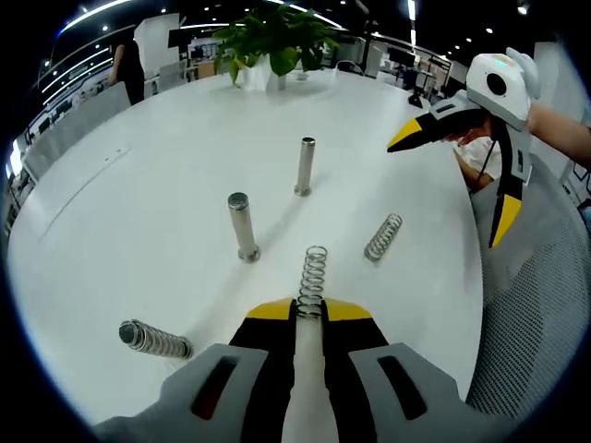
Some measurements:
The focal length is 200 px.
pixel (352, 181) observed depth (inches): 8.9
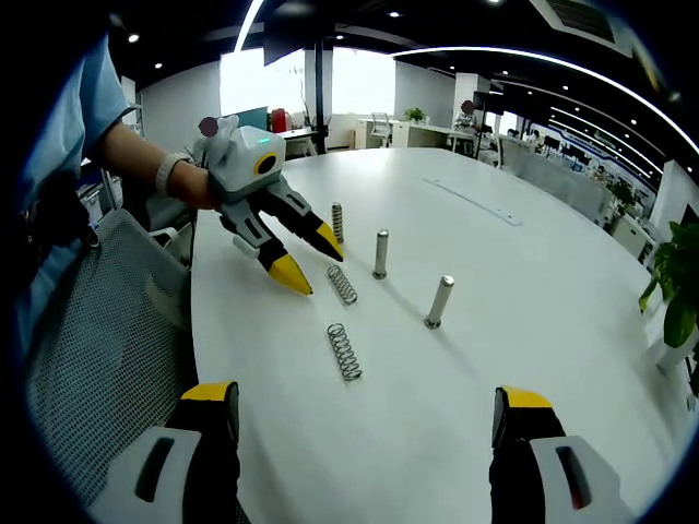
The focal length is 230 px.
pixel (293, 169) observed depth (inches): 25.6
